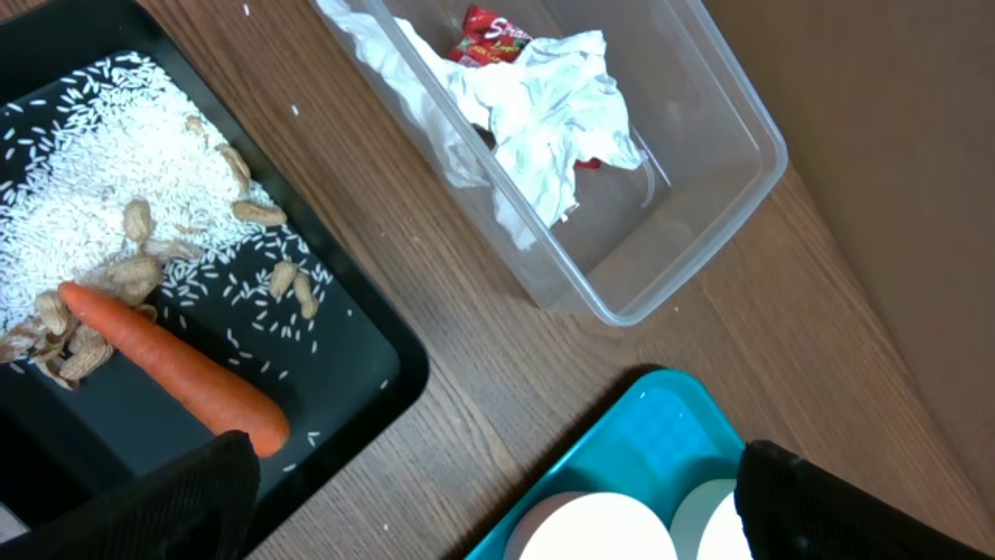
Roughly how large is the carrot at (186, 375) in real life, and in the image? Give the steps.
Physical size ≈ 13.9 cm
Edge pixels: (62, 285), (282, 445)
Apparent size = √((282 − 62)² + (445 − 285)²) = 272 px
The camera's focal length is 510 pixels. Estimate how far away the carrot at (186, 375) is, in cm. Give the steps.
Distance = focal length × physical size / apparent size = 510 × 13.9 / 272 = 26.1 cm
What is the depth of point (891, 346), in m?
0.506
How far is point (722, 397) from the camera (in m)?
0.421
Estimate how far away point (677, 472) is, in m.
0.397
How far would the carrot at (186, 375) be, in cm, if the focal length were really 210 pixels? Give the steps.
Distance = focal length × physical size / apparent size = 210 × 13.9 / 272 = 10.7 cm
